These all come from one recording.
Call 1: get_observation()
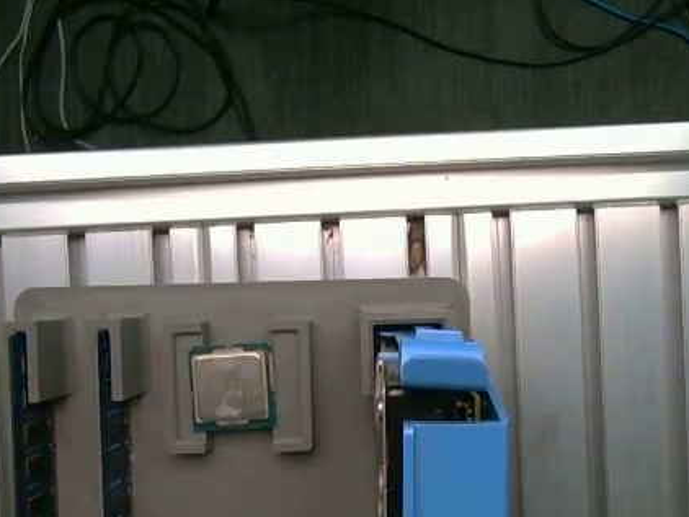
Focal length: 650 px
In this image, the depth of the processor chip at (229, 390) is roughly 0.284 m.
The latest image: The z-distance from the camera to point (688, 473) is 0.286 m.
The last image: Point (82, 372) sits 0.301 m from the camera.
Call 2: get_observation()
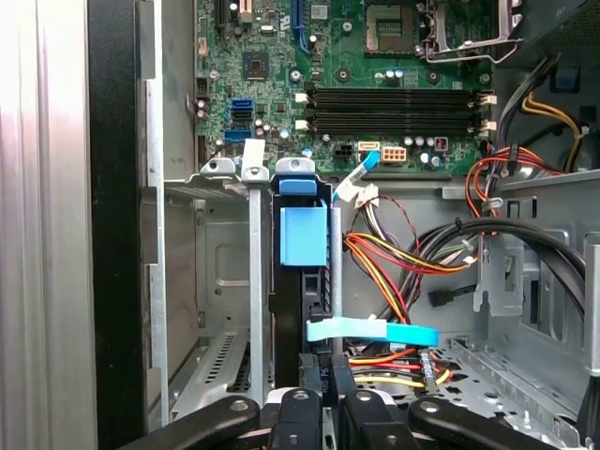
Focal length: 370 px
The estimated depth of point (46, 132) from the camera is 0.315 m.
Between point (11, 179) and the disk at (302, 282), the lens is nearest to the disk at (302, 282).
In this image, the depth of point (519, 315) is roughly 0.273 m.
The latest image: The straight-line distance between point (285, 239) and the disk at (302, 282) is 0.022 m.
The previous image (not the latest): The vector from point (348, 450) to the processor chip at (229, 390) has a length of 0.060 m.
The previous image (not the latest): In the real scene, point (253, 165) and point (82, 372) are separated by 0.123 m, point to point.
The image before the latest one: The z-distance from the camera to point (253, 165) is 0.309 m.
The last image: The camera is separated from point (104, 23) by 0.144 m.
